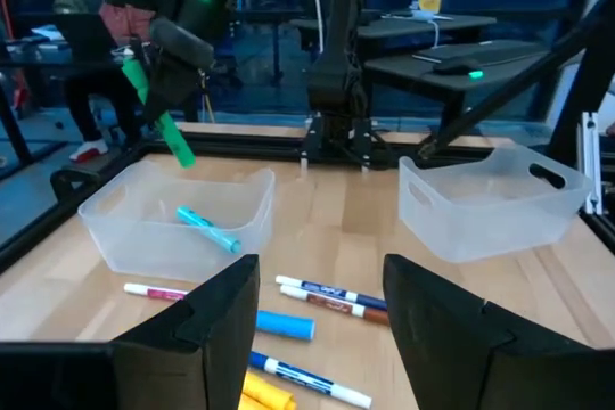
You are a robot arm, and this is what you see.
> Is the teal marker at pixel (206, 229) still farther away than 0.4 m along the line the tool tip is pointing? Yes or no?
no
> Do we move right or left to line up with the teal marker at pixel (206, 229)?
To reach the teal marker at pixel (206, 229), the hand has to go left.
